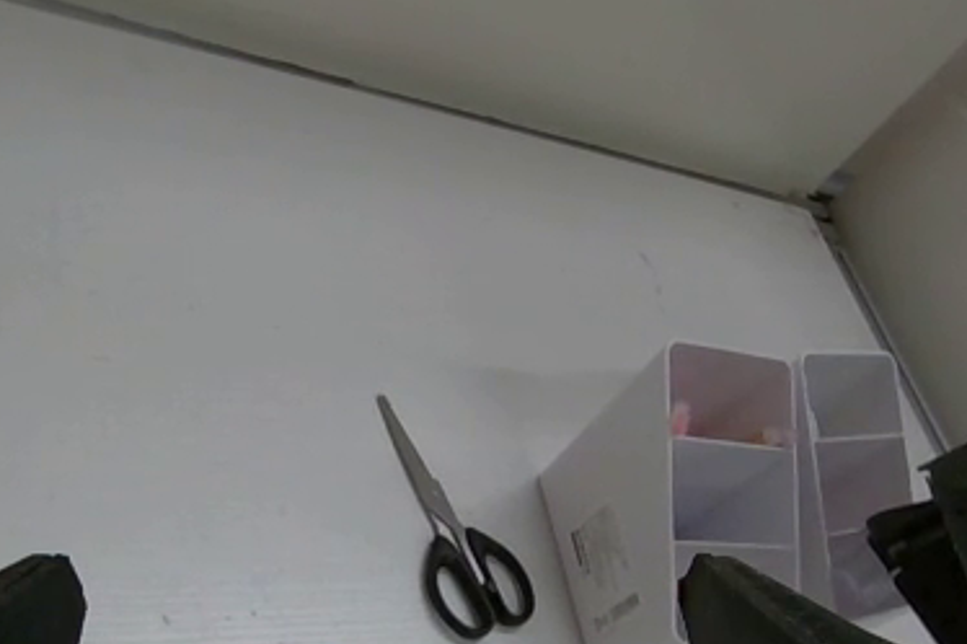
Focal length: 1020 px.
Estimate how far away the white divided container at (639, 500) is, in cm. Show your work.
Real size ≈ 13.9 cm
Opposite edges: (552, 515), (797, 515)
Size in pixels = 797 − 552 = 245 px
Depth = focal length × real size / size in pixels = 1020 × 13.9 / 245 = 57.9 cm
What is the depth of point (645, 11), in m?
0.768
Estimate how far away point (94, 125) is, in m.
0.609
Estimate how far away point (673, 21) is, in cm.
78.4
